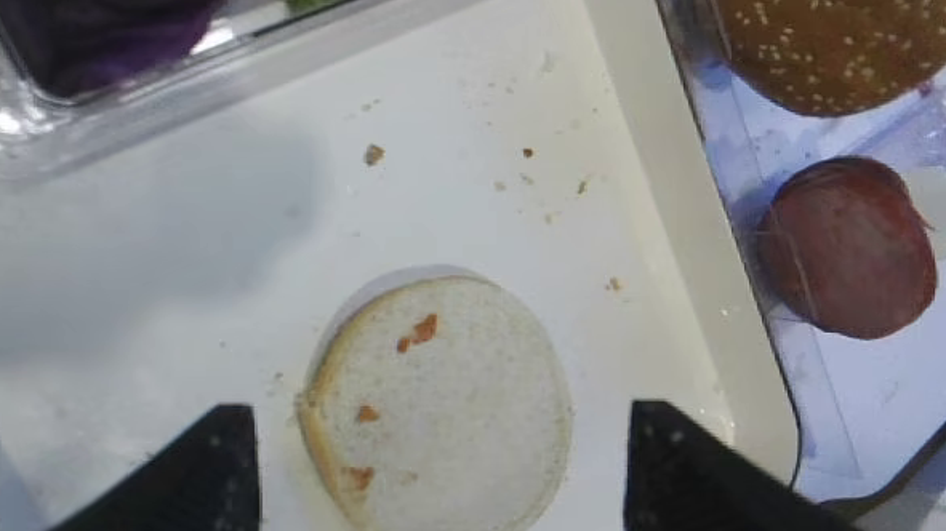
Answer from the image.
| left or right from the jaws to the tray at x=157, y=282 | left |
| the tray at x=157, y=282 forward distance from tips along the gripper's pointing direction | 10cm |
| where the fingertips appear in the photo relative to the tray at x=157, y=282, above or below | below |
